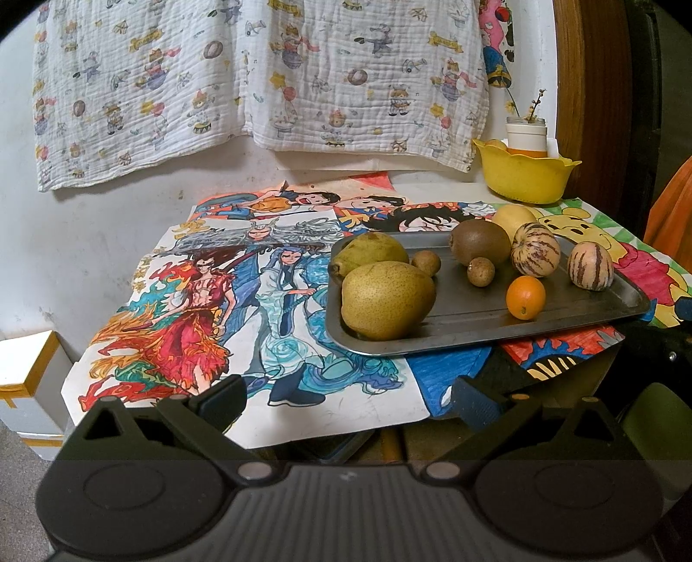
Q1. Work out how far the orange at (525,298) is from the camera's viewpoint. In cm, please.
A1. 21.4

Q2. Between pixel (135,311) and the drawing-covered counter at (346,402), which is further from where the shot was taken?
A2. pixel (135,311)

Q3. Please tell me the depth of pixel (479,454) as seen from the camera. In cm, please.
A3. 5.9

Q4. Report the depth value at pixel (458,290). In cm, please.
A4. 27.9

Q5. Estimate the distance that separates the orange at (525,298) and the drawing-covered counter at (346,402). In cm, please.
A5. 15.0

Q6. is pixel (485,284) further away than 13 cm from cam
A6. yes

